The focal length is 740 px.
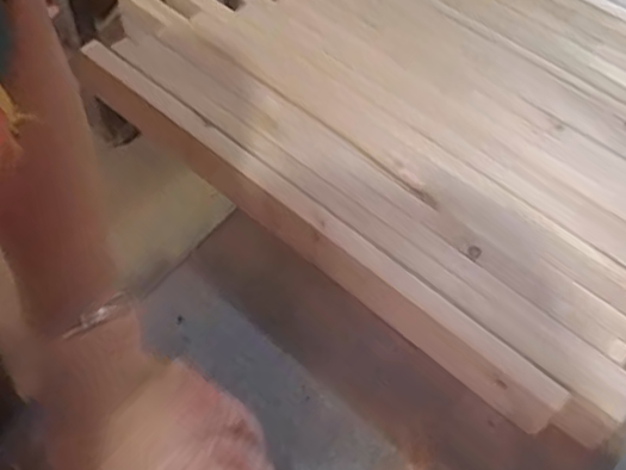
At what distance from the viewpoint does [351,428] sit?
0.555m

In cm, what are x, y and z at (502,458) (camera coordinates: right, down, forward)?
(13.8, 16.3, 54.8)

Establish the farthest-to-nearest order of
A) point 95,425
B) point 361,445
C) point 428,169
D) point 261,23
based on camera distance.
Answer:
point 261,23, point 428,169, point 361,445, point 95,425

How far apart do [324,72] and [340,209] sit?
155 mm

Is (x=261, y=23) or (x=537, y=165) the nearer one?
(x=537, y=165)

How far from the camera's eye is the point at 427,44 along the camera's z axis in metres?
0.704

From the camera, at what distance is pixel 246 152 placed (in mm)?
619

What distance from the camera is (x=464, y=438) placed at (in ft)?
1.816

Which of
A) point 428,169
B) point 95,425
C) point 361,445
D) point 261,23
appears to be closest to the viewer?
point 95,425

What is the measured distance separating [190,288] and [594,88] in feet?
1.326

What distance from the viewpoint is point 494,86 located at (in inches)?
26.78

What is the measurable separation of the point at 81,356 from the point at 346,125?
1.014ft

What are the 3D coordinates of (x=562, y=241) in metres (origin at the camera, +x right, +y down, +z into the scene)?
(0.193, 0.005, 0.587)

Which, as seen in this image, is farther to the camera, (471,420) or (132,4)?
(132,4)

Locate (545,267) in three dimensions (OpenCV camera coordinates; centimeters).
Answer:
(17.6, 2.5, 57.2)

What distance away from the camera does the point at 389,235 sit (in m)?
0.582

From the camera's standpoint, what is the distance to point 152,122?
660 millimetres

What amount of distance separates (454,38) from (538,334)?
31.2 cm

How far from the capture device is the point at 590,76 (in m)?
0.693

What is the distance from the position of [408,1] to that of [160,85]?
0.864ft

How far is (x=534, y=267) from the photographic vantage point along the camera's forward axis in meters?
0.571

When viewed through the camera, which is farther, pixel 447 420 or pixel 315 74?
pixel 315 74

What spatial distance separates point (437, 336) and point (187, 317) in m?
0.196
